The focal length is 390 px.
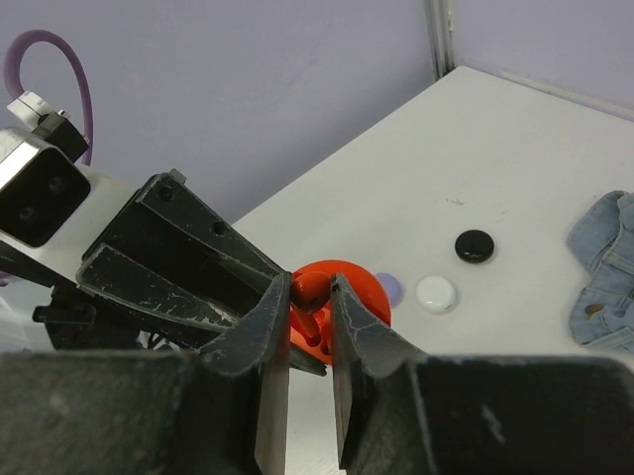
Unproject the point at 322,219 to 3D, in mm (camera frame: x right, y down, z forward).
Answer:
(9, -33, 655)

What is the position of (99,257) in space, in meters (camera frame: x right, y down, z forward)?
(-0.101, 0.009, 0.178)

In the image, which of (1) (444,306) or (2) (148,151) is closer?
(1) (444,306)

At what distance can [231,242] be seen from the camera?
0.197m

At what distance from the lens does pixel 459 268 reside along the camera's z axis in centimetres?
51.2

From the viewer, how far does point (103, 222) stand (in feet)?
0.657

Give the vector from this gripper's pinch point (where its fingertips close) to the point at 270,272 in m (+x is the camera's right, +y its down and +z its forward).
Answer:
(-0.021, 0.000, 0.040)

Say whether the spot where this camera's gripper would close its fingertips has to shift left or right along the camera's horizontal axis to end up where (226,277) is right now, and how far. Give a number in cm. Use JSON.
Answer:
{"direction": "left", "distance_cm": 5.1}

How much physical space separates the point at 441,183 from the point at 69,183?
0.535 metres

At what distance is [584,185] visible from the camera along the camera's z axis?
523mm

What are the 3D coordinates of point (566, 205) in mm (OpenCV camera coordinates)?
(335, -45, 514)

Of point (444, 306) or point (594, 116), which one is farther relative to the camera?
point (594, 116)

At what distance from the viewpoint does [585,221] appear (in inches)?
18.56

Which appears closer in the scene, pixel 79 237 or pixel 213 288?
pixel 79 237

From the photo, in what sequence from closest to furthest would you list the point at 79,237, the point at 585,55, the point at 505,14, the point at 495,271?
the point at 79,237 < the point at 495,271 < the point at 585,55 < the point at 505,14

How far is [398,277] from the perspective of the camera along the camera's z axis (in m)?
0.535

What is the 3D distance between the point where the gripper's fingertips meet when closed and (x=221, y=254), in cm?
6.5

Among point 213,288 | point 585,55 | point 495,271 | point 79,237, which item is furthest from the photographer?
point 585,55

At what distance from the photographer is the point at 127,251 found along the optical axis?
0.642 feet

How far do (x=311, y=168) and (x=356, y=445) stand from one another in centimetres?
76.7

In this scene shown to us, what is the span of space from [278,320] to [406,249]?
482mm

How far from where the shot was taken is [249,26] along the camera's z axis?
1.973 feet

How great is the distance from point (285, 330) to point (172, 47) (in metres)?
0.601

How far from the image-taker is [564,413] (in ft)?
0.103

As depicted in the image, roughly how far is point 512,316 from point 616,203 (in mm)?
191

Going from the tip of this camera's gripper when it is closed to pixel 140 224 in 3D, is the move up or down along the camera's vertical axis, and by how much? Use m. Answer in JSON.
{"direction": "up", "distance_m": 0.024}

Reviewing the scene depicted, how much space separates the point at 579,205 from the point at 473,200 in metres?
0.133
